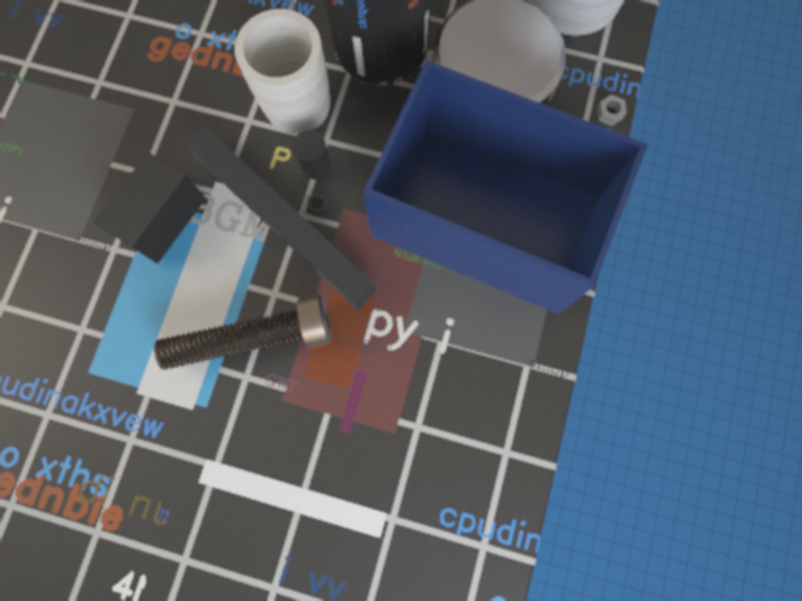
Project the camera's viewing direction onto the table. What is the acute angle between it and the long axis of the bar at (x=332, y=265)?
approximately 43°
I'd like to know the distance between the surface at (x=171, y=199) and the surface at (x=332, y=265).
approximately 10.5 cm
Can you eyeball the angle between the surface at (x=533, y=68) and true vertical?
approximately 90°
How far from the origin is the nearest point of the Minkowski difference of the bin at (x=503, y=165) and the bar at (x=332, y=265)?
approximately 2.5 cm
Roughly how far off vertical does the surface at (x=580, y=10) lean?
approximately 3°
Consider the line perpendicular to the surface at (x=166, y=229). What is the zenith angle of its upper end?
approximately 90°
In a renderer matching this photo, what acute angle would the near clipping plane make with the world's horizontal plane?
approximately 12°
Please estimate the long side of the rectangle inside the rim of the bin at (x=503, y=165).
approximately 12.3 cm
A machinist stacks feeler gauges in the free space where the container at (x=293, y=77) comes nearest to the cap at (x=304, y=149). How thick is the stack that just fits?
approximately 1.2 cm
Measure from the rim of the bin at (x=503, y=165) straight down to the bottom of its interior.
approximately 7.1 cm
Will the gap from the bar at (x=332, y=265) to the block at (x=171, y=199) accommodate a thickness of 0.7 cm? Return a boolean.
true
